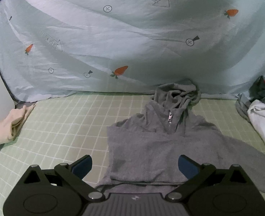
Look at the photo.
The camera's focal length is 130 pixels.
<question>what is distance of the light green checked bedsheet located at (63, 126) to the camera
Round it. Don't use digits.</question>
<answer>Forty-three centimetres</answer>
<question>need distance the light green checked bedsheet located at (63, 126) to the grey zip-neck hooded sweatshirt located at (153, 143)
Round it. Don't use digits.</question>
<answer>Thirty-one centimetres</answer>
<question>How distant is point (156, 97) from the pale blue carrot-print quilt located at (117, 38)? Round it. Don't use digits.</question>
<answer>Twenty-five centimetres</answer>
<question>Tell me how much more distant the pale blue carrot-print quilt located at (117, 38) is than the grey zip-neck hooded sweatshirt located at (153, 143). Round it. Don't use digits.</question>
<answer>Eight centimetres</answer>
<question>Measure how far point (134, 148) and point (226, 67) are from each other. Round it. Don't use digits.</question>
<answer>Forty-nine centimetres</answer>
